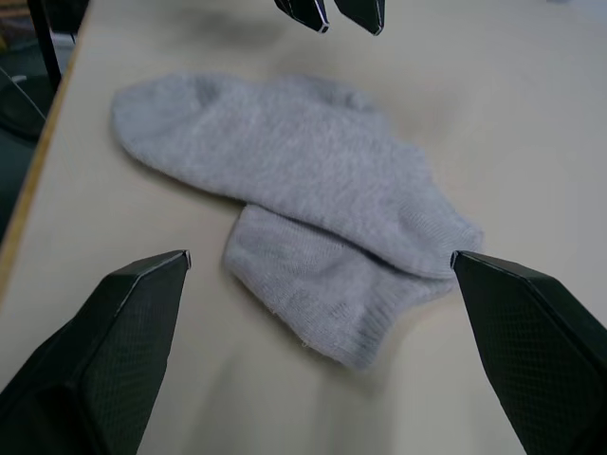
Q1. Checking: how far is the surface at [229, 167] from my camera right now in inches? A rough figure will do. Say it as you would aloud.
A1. six inches

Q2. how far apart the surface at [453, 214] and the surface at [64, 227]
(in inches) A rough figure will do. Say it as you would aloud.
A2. six inches

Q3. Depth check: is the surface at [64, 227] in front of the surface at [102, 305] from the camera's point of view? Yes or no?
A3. no

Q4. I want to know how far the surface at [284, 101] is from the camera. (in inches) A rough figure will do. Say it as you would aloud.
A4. eight inches

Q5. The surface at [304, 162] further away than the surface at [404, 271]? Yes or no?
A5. yes

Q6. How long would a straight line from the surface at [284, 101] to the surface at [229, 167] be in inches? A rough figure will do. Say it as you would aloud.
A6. two inches

